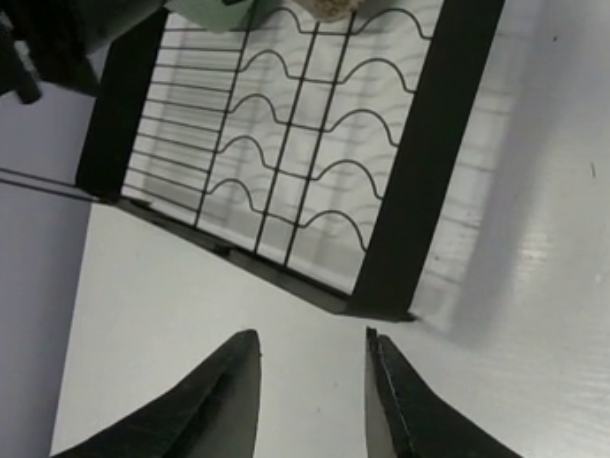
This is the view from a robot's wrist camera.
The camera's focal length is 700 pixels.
Q: Estimate the camera's range to the surface at (294, 45). (Unit: cm)
A: 56.0
Q: Compare the surface at (487, 301) with the surface at (80, 27): which one is closer to the camera?
A: surface at (80, 27)
Q: Please report the distance between the lens and the rack at pixel (453, 91). (Unit: cm)
A: 40.1
Q: Give me the direct distance from the surface at (446, 195) to the rack at pixel (453, 91). (Unit: cm)
A: 7.2
Q: Range to the surface at (451, 351)? (Unit: cm)
A: 41.9
